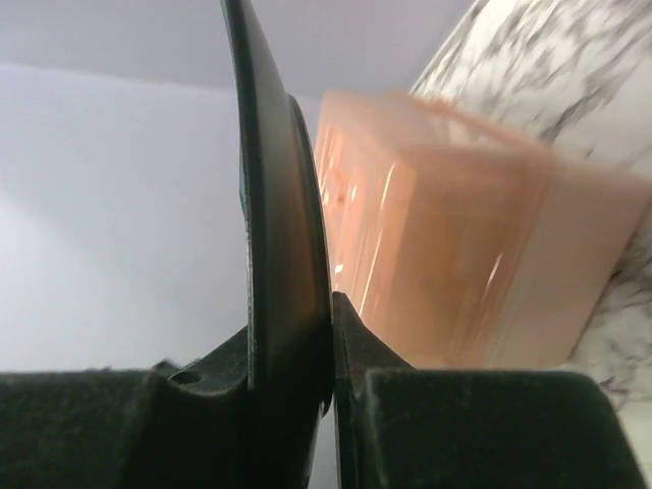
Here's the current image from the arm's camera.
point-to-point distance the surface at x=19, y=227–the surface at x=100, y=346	0.281 m.
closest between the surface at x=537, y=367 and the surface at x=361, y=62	The surface at x=537, y=367.
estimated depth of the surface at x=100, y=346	0.786 m.
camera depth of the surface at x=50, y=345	0.767 m.
